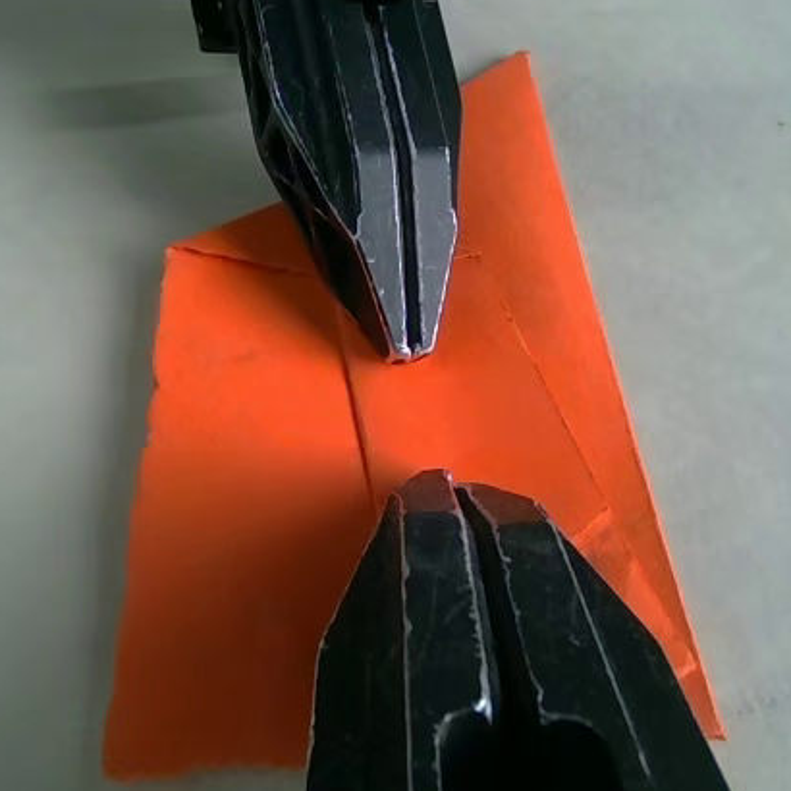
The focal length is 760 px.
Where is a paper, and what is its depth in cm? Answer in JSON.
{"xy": [284, 435], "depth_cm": 11.3}
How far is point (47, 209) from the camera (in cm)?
13.0
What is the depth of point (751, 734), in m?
0.095
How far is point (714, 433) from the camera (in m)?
0.120
